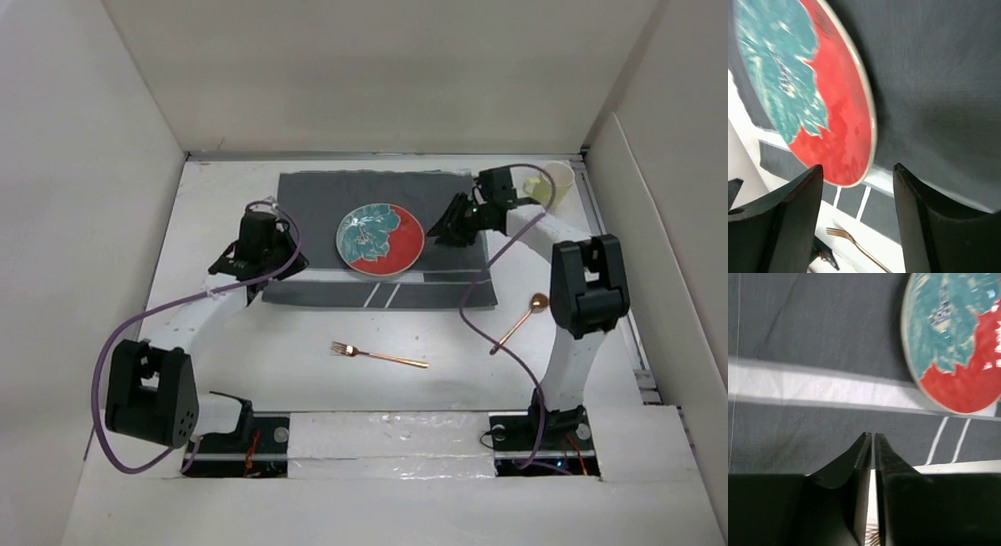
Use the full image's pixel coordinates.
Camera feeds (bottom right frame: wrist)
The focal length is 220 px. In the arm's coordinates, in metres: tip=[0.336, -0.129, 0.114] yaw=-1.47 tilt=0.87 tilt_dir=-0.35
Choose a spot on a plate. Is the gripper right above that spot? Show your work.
Plate: pixel (964, 335)
Spot straight below the gripper: (833, 418)
Error right in the image ≈ 0.177 m
Error up in the image ≈ 0.099 m
Image right, in the arm's axes = (cos(yaw), sin(yaw)) = (cos(-1.47), sin(-1.47)) = (0.101, -0.995)
Image up, in the arm's axes = (-sin(yaw), cos(yaw)) = (0.995, 0.101)
Move = error right × image right + error up × image up = 0.177 × (0.101, -0.995) + 0.099 × (0.995, 0.101) = (0.116, -0.166) m
Target = tip + move = (0.336, -0.129) + (0.116, -0.166) = (0.452, -0.295) m
Length of the move = √(0.116² + (-0.166)²) = 0.203 m
Lined up (within 0.02 m)? 0.203 ≥ 0.02, so no
